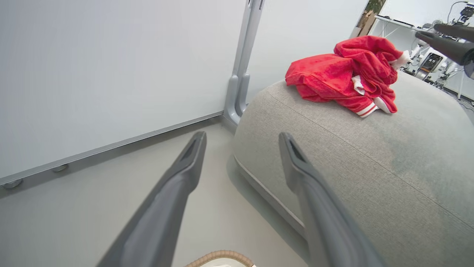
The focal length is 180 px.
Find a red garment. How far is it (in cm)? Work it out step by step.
Location: (324, 75)
Edges: (300, 59), (394, 82)
Apparent span = sqrt((394 - 300)^2 + (82 - 59)^2) = 97 px
True span ≈ 19.5 cm
Depth = focal length * true span / apparent span = 180 * 19.5 / 97 = 36.2 cm
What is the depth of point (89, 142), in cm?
46.9
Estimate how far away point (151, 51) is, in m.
0.449
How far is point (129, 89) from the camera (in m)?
0.467
